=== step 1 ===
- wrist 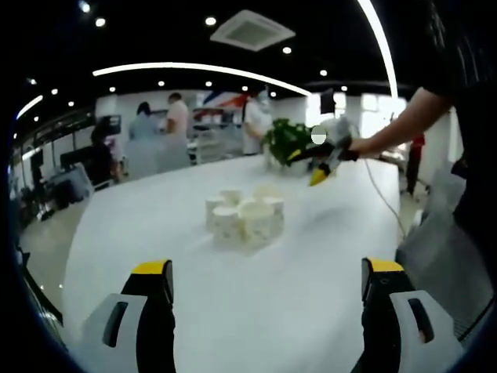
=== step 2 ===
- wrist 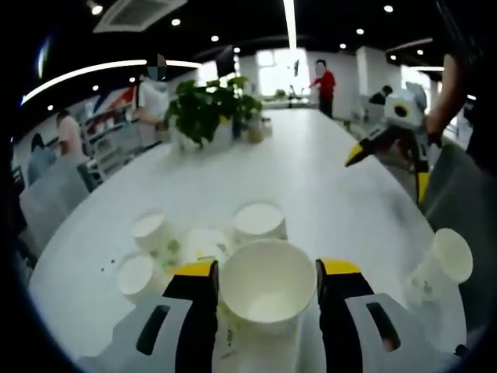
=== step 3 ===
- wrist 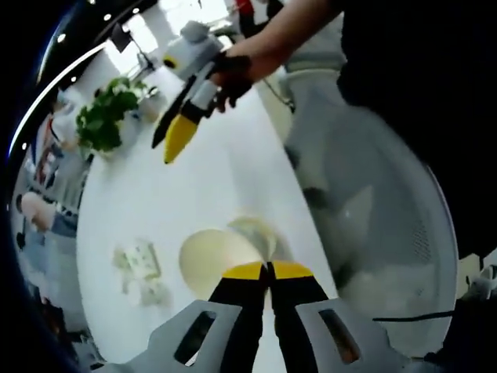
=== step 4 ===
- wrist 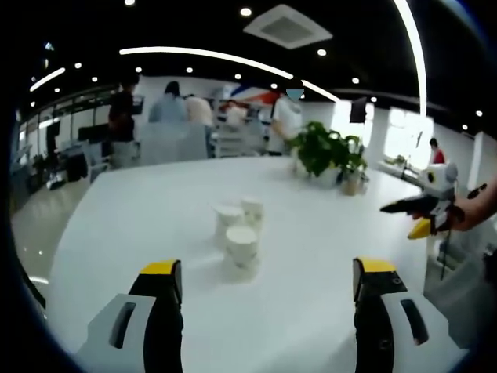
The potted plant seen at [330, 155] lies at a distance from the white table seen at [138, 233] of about 0.76 m.
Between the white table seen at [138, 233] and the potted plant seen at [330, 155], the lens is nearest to the white table.
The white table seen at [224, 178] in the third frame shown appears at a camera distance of 0.36 m.
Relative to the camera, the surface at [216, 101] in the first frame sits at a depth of 4.87 m.
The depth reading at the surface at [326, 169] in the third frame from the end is 0.40 m.
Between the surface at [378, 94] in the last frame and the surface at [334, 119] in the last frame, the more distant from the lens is the surface at [334, 119] in the last frame.
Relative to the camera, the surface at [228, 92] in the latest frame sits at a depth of 4.79 m.
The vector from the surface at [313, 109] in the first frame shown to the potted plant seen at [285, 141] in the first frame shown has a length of 4.92 m.
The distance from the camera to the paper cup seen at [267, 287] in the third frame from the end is 0.11 m.
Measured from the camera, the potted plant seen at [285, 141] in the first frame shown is 0.81 m away.
